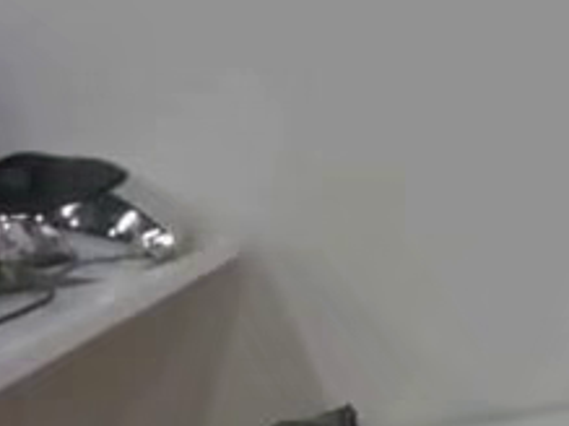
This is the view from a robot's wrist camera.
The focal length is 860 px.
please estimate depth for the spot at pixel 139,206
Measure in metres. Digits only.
0.739

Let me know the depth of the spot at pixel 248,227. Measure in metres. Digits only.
0.791

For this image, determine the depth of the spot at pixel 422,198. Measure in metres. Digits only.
0.723

